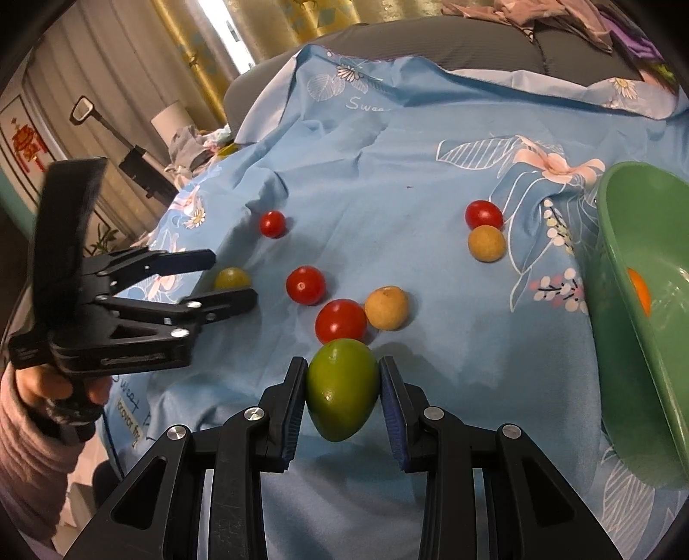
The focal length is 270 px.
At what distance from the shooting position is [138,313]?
115 millimetres

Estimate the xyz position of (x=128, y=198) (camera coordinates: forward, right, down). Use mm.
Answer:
(1353, -1550, -699)

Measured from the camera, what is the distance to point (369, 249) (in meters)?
0.208

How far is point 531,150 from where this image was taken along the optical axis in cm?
17.1

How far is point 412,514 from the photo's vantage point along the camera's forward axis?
3.34 inches

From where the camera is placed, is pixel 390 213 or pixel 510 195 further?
pixel 390 213

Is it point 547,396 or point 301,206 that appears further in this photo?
point 301,206

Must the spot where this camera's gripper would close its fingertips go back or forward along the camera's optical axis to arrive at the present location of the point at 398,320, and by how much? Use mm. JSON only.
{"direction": "forward", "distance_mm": 19}

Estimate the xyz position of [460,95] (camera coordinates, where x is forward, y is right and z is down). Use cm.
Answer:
(34.7, 21.5, -36.5)

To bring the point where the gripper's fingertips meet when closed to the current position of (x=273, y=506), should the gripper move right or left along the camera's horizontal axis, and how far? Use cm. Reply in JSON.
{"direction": "left", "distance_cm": 3.5}

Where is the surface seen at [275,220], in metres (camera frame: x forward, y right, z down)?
(0.250, -0.067, -0.075)

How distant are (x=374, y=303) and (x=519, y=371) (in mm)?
89

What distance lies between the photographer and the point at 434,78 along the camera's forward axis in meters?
0.335

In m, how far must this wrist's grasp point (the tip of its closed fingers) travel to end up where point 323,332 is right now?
0.030

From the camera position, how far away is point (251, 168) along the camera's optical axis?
375mm

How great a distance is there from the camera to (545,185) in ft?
0.456

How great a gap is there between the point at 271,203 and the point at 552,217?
0.271 meters

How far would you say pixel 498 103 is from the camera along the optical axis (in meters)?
0.313

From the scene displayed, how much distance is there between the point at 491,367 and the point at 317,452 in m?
0.100

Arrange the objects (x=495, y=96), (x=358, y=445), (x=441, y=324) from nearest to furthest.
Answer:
(x=358, y=445)
(x=441, y=324)
(x=495, y=96)

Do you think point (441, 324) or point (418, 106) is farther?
point (418, 106)

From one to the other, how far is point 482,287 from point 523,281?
2.8cm

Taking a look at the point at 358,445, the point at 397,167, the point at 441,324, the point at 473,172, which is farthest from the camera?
the point at 397,167

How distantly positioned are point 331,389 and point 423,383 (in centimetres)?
6.1

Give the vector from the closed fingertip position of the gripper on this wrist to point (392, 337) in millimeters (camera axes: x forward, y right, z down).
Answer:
(29, 29, -11)

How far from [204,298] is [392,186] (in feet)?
0.662

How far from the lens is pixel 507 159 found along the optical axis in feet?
0.613
